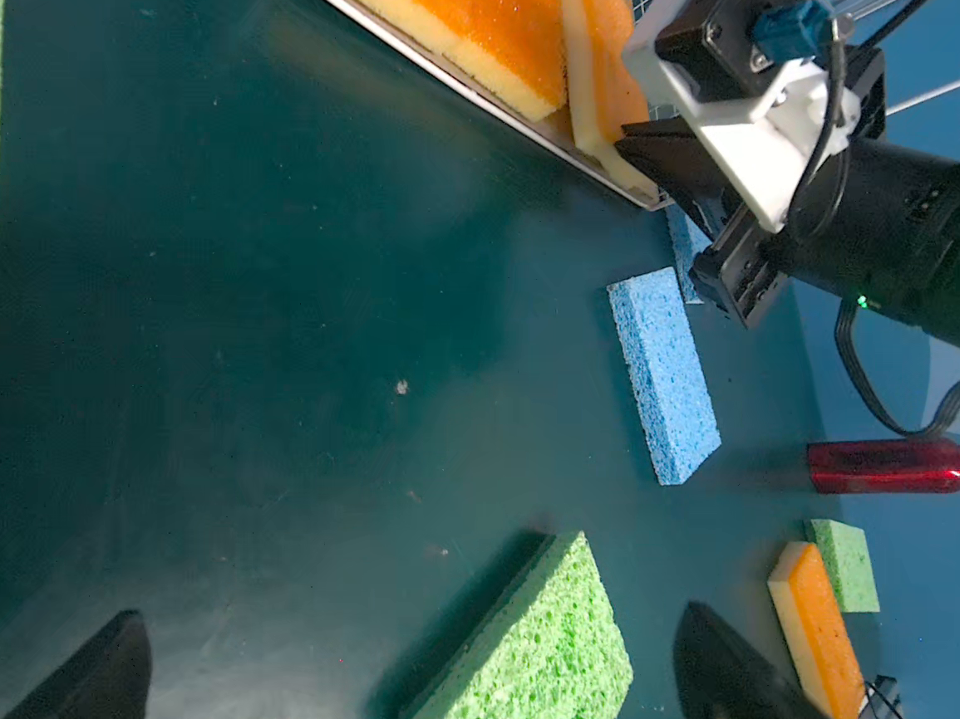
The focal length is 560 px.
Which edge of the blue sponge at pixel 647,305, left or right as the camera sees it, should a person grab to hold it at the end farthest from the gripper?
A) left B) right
B
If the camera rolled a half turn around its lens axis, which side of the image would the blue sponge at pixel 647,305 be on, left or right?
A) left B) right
A
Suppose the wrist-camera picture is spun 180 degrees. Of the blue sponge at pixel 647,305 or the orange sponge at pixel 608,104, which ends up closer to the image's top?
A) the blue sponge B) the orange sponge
A
